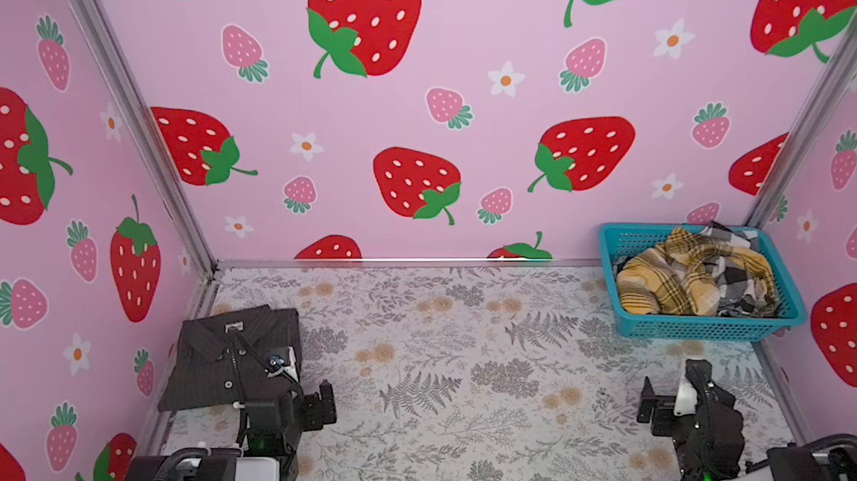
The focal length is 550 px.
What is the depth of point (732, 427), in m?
0.72
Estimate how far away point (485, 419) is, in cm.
98.8
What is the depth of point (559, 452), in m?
0.95
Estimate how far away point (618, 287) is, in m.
1.05
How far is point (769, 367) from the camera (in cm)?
112.0
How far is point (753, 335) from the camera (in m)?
1.07
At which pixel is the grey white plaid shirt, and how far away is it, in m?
(740, 293), 1.015 m
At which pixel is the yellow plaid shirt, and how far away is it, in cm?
(670, 278), 105.6 cm
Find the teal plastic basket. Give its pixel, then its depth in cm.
(637, 326), 105.5 cm
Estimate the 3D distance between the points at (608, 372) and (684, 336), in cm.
17.4
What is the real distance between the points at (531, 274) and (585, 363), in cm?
25.0
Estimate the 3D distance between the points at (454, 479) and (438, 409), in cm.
13.6
